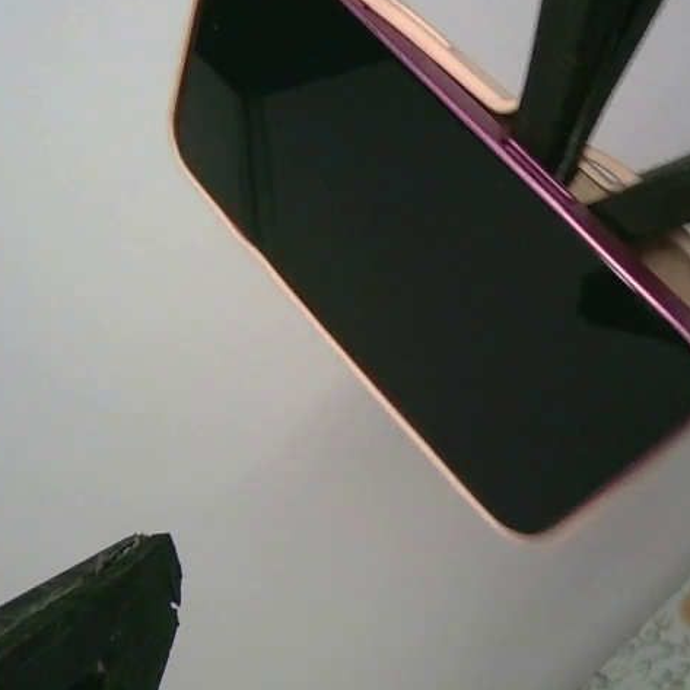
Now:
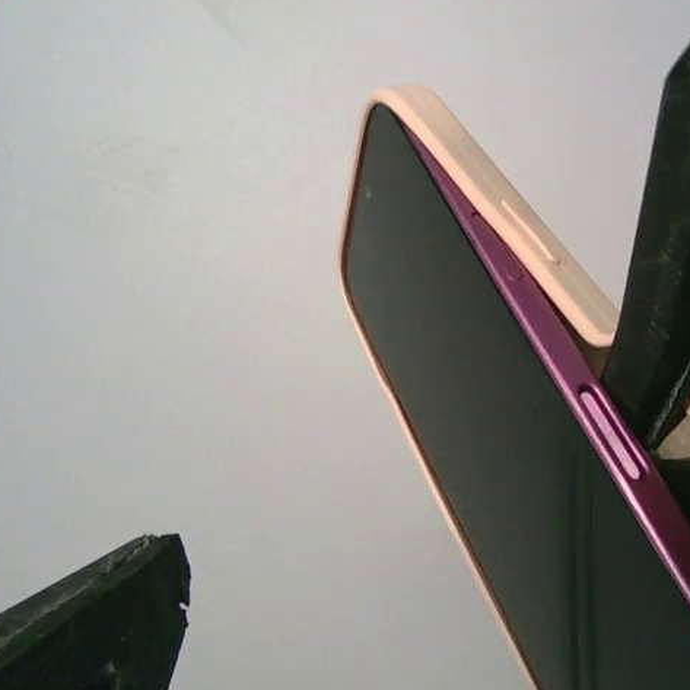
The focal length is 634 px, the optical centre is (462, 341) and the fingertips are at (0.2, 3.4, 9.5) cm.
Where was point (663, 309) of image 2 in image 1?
[572, 31]
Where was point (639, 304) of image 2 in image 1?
[549, 37]
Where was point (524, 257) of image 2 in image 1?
[421, 42]
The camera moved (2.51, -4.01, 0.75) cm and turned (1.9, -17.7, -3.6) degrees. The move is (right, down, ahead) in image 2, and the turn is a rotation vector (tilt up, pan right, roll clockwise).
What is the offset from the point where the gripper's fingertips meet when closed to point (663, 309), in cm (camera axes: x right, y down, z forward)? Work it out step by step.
Match in image 1: (572, 31)
Lens distortion: small
Corrected for the turn = (572, 31) rotated by (-1.9, 17.7, 3.6) degrees = (810, 38)
Disparity in y = 38 − 309 = -271 px
Pixels from centre = 38 − 341 = -303 px
Depth = (focal length × move down − pixels from centre × move ahead) / disparity = (634 × (-4.01) − (-303) × 0.75) / (-271) = (-2542.34 − (-227.25)) / (-271) = -2315.09 / (-271) = 8.5 cm
Right of the camera = (x − centre x) × depth / focal length = (663 − 462) × 8.5 / 634 = 2.7 cm
Down from the camera = (y − centre y) × depth / focal length = (309 − 341) × 8.5 / 634 = -0.4 cm
From the fingertips = (right, down, depth) − fingertips = (2.7, -0.4, 8.5) − (0.2, 3.4, 9.5) = (2.5, -3.8, -1.0) cm
Is that point where the fingertips would close? no
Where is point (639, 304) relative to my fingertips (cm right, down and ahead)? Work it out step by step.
Match in image 1: (549, 37)
Lens distortion: small
Corrected for the turn = (549, 37) rotated by (-1.9, 17.7, 3.6) degrees = (782, 46)
Disparity in y = 46 − 304 = -258 px
Pixels from centre = 46 − 341 = -295 px
Depth = (focal length × move down − pixels from centre × move ahead) / disparity = (634 × (-4.01) − (-295) × 0.75) / (-258) = (-2542.34 − (-221.25)) / (-258) = -2321.09 / (-258) = 9.0 cm
Right of the camera = (x − centre x) × depth / focal length = (639 − 462) × 9.0 / 634 = 2.5 cm
Down from the camera = (y − centre y) × depth / focal length = (304 − 341) × 9.0 / 634 = -0.5 cm
From the fingertips = (right, down, depth) − fingertips = (2.5, -0.5, 9.0) − (0.2, 3.4, 9.5) = (2.3, -3.9, -0.5) cm
Is that point where the fingertips would close? no
